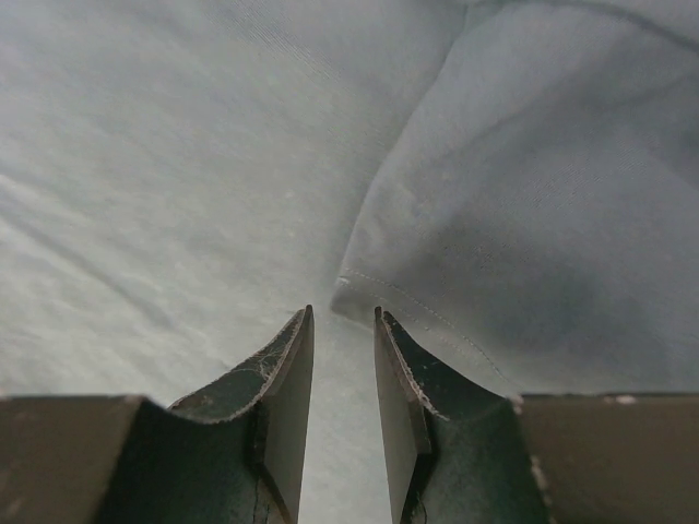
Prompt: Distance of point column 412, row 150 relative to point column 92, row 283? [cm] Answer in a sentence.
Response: The direct distance between point column 92, row 283 and point column 412, row 150 works out to 15 cm.

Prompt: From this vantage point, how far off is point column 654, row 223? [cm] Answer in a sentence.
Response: Along the camera's viewing axis, point column 654, row 223 is 13 cm out.

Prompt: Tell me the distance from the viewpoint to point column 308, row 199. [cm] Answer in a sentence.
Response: The depth of point column 308, row 199 is 15 cm.

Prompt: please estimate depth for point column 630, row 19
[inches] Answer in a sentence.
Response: Seen from the camera, point column 630, row 19 lies at a depth of 4 in.

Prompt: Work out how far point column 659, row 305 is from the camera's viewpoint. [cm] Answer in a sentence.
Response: In this image, the depth of point column 659, row 305 is roughly 14 cm.

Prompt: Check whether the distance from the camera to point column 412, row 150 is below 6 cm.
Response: No.

